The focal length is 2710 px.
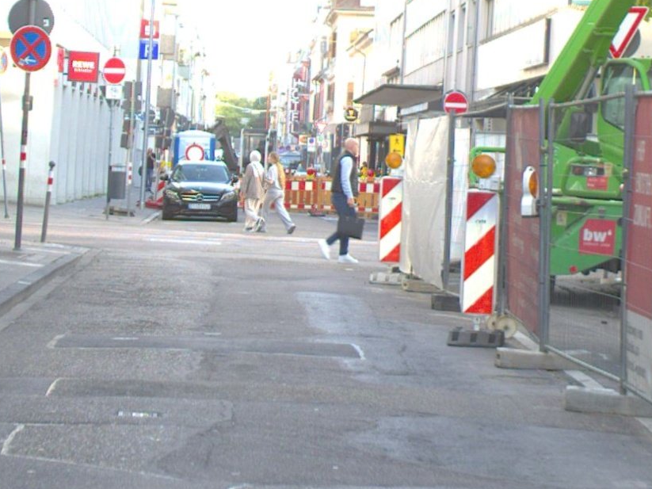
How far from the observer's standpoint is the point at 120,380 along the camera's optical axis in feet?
58.0

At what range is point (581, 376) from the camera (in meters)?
19.9

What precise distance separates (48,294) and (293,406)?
36.1 feet

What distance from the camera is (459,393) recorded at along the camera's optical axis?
17854 millimetres

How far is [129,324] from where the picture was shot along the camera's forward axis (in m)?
22.7

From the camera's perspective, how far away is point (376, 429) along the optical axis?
50.1 ft

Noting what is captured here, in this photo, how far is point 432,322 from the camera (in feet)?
83.1

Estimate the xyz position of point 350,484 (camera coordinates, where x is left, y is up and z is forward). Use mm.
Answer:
(-115, -1126, 12867)

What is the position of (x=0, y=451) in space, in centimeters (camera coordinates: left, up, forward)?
(162, -103, 1354)

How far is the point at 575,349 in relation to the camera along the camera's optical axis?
22644 mm

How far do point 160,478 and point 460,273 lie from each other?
588 inches

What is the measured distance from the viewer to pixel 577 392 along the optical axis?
18.6m

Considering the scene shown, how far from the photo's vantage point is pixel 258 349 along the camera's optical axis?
20366 mm

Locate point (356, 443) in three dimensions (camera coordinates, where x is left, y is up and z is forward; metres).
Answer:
(-0.16, -1.05, 14.49)
